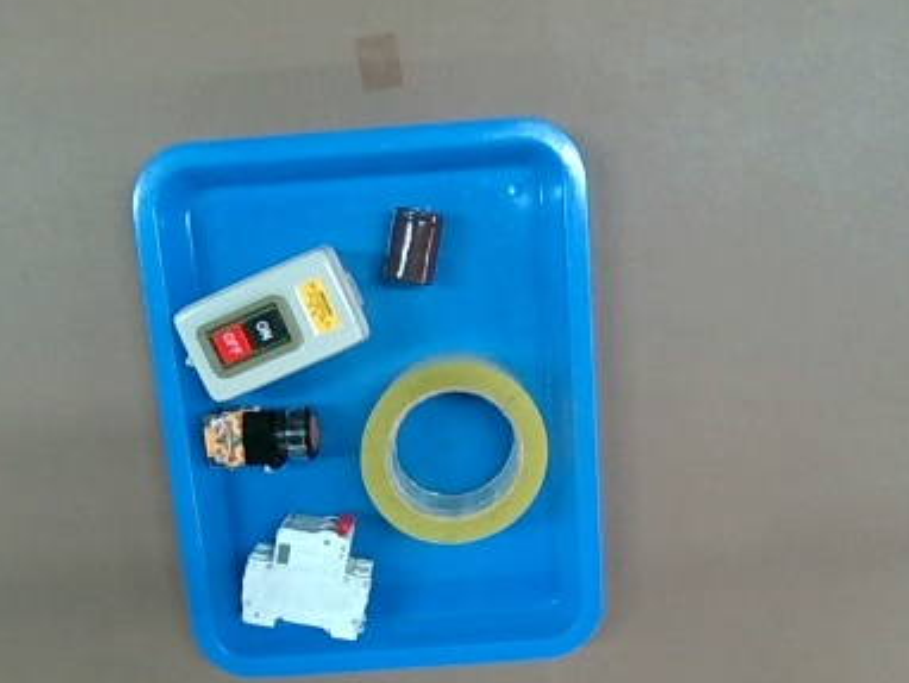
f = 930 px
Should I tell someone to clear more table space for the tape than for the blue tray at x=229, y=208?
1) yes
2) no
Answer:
2
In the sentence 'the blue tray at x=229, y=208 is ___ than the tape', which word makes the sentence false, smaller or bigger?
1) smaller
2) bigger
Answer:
1
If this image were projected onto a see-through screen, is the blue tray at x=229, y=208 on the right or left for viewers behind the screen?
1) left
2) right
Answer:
2
